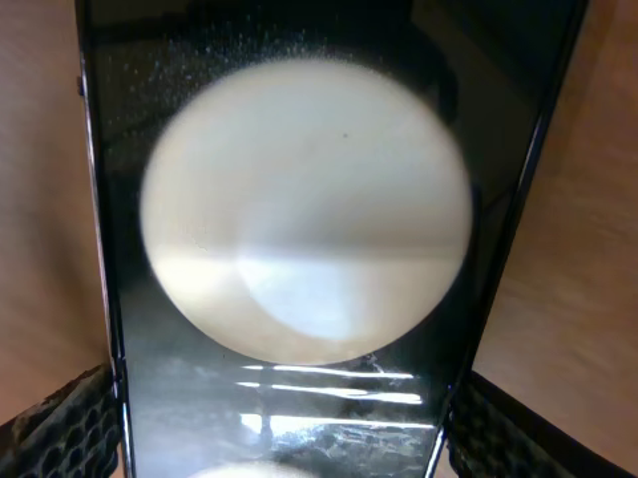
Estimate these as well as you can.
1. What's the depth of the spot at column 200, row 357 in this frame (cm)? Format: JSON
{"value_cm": 8.6}
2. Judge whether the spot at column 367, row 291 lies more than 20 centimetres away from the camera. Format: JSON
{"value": false}
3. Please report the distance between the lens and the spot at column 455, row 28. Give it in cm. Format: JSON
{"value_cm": 6.8}
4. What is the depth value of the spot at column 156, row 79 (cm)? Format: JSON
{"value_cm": 6.7}
